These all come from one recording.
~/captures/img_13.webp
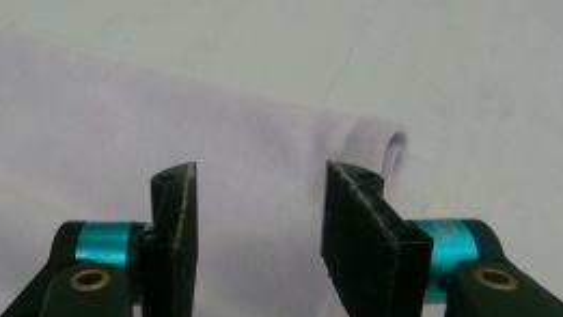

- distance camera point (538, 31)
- 238 millimeters
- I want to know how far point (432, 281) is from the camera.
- 77 millimeters
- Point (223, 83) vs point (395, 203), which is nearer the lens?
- point (395, 203)
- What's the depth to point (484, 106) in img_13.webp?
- 208 millimeters
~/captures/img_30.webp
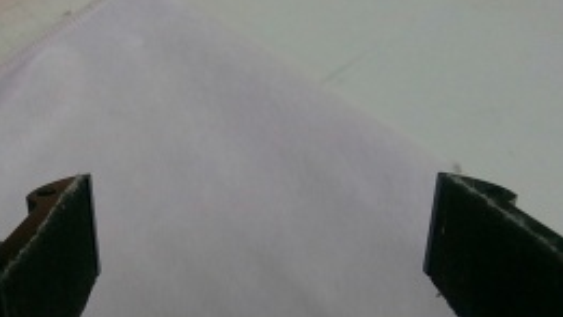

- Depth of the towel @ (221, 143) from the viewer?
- 216 millimeters
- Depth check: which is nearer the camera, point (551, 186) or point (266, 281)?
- point (266, 281)
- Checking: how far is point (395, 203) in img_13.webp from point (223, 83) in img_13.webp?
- 100 millimeters
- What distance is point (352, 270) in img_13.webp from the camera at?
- 88 millimeters
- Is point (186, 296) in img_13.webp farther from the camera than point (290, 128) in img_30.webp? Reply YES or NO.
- NO
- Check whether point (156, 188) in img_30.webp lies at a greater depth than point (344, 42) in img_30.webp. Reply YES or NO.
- NO
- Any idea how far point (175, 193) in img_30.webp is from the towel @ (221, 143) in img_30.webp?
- 33 millimeters
